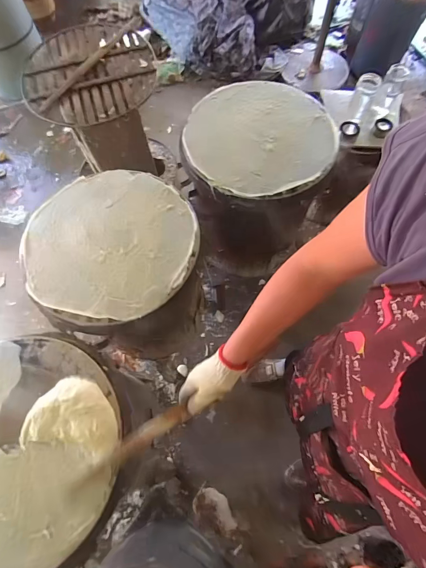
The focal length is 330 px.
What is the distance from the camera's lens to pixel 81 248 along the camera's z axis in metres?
0.721

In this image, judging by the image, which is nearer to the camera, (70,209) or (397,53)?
(70,209)

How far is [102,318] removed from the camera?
2.150 feet

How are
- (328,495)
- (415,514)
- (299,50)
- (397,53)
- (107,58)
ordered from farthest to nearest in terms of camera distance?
(299,50) > (397,53) > (107,58) > (328,495) > (415,514)

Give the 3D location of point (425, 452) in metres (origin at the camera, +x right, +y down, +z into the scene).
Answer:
(0.178, 0.141, 0.272)

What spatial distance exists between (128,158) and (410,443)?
1054mm

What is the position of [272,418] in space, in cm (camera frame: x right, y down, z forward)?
(23.9, 54.4, 131.2)

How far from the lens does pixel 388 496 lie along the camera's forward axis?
0.952 ft

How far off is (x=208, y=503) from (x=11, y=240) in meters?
1.582

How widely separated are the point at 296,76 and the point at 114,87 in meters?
1.738

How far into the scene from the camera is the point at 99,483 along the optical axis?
54.2 cm

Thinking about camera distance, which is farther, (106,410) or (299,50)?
(299,50)

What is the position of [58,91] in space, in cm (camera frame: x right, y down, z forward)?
(-42.4, -52.9, 89.4)

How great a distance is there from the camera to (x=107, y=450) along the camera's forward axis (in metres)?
0.556

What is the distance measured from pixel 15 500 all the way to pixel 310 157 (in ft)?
3.035

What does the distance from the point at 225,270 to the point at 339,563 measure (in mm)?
1088

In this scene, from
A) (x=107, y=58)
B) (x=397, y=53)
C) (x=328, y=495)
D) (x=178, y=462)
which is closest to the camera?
(x=328, y=495)

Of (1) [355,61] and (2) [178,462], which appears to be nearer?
(2) [178,462]

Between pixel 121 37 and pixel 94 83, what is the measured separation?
18.9 cm

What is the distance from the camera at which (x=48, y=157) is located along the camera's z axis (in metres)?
1.951

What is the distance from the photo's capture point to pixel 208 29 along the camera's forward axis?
6.866 ft

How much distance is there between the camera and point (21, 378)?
1.996ft

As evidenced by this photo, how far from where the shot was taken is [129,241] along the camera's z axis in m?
0.723
